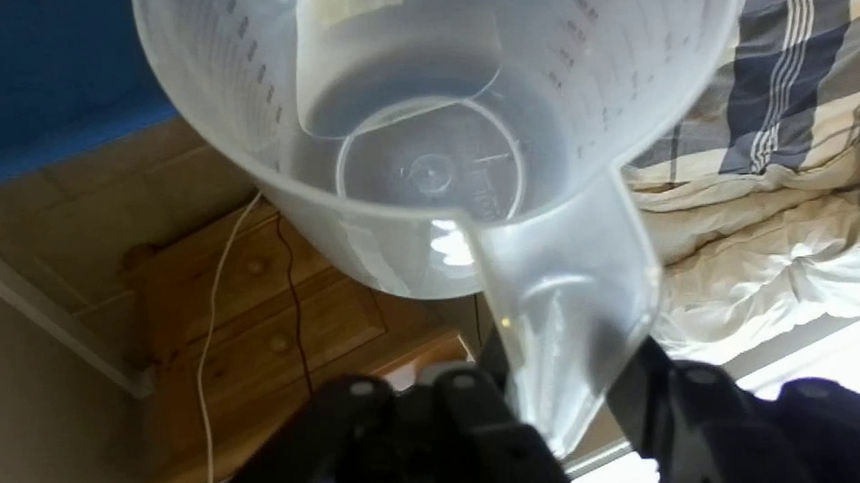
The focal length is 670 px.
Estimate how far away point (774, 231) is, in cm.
128.8
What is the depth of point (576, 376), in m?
0.145
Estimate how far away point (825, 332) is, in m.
1.963
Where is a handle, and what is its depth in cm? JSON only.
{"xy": [567, 262], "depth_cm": 14.7}
